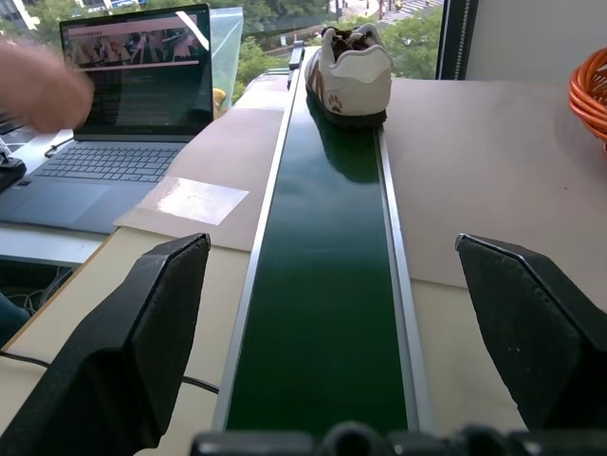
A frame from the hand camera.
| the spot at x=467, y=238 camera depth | 10.1 cm |
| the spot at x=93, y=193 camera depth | 48.4 cm |
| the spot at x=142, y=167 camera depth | 52.6 cm |
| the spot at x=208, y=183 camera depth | 33.4 cm |
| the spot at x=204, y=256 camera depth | 9.9 cm |
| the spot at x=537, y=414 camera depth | 6.9 cm |
